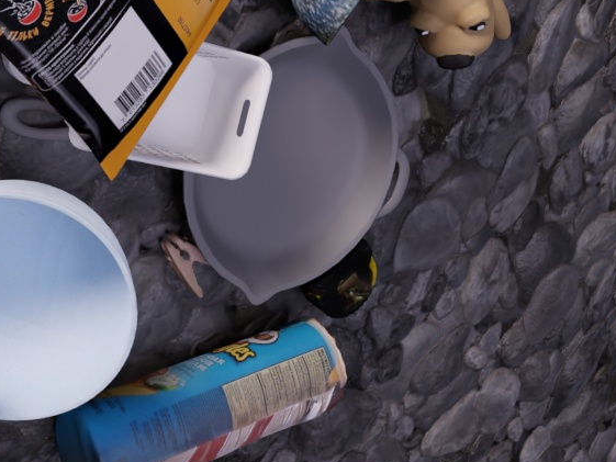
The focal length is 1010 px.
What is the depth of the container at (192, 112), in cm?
63.3
